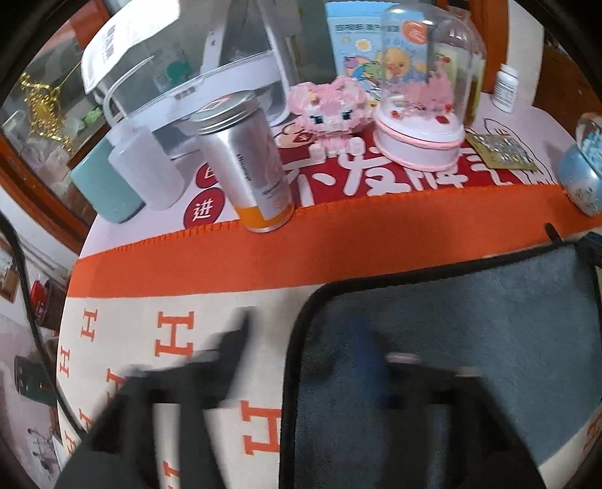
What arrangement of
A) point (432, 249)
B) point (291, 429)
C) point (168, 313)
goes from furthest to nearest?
point (168, 313), point (432, 249), point (291, 429)

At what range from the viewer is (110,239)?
26.7cm

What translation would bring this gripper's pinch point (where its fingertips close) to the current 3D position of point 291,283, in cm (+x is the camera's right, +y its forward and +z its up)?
(-0.6, 4.6, 1.3)

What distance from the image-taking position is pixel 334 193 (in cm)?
21.4

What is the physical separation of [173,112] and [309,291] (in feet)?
0.940

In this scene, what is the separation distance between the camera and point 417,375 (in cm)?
6.3

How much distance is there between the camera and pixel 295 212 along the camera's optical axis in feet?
0.689

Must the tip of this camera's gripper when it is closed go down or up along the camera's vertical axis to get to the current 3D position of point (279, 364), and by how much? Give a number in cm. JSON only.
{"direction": "down", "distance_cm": 4.1}

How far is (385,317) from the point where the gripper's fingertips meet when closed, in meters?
0.056

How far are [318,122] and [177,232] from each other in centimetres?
19.1

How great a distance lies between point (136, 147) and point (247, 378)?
25.5 centimetres

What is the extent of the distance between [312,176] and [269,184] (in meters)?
0.078

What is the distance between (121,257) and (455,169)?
1.377 feet

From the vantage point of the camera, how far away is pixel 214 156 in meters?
0.141

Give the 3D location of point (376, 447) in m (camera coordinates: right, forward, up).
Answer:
(0.045, 0.096, -0.113)

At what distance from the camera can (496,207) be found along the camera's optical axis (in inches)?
6.60

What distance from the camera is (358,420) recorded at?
10.8 cm

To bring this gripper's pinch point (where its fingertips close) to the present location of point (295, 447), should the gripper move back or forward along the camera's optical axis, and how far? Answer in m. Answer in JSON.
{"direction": "back", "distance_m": 0.028}

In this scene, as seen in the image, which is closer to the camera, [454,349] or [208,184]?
[454,349]

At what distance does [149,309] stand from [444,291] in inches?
10.20

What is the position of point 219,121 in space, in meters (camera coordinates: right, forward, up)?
(-0.049, 0.120, 0.083)

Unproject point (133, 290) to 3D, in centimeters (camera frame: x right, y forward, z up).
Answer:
(-18.6, 20.8, -4.0)

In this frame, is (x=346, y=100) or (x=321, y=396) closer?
(x=321, y=396)

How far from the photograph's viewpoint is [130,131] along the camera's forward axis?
0.180m

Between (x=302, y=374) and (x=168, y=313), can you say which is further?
(x=168, y=313)

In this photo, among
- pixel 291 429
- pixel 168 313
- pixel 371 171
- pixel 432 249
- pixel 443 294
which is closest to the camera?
pixel 291 429

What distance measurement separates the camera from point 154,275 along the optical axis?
210 millimetres
